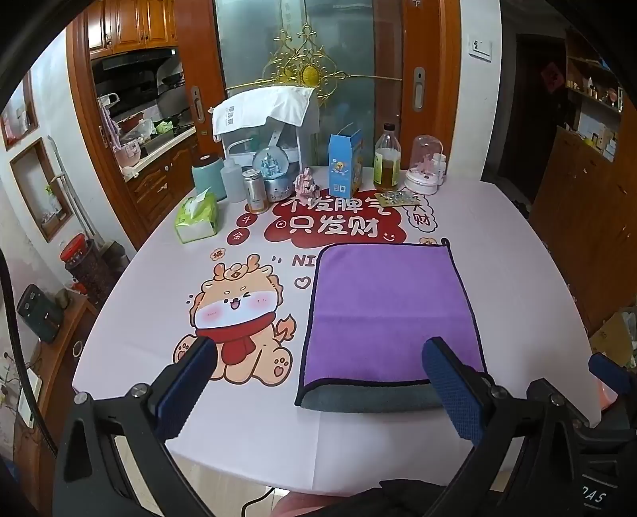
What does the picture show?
A robot's two grippers reach toward a table with a cartoon-printed cover, a purple cloth and various household items, in a home with a kitchen behind.

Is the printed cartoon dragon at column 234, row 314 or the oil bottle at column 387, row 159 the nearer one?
the printed cartoon dragon

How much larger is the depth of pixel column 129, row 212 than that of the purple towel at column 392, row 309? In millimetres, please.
717 mm

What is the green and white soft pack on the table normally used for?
Holding and dispensing tissues or wipes.

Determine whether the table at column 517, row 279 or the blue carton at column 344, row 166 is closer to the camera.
the table

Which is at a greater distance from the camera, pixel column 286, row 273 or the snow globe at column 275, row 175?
the snow globe at column 275, row 175

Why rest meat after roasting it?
Resting lets the juices settle back into the meat, so it stays moist when cut.

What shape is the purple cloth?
It is roughly rectangular.

